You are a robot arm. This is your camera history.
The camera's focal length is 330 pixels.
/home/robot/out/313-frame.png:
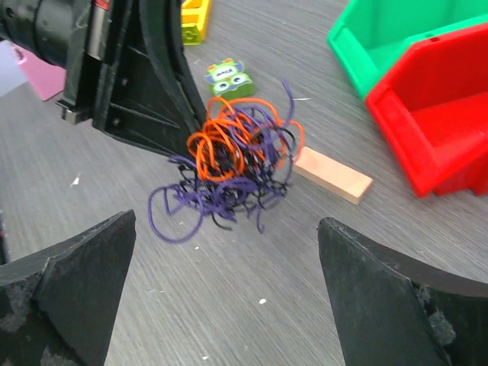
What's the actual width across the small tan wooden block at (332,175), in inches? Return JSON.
{"value_in": 1.1}
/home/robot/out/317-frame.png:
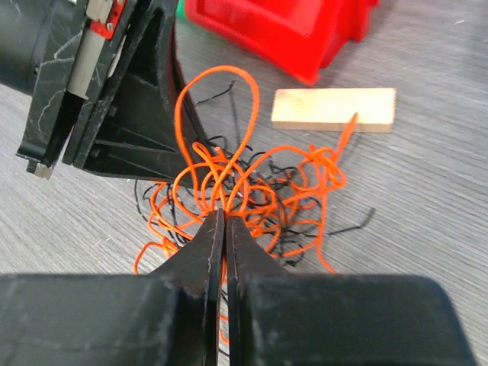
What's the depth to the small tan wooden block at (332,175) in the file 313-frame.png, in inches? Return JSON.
{"value_in": 12.0}
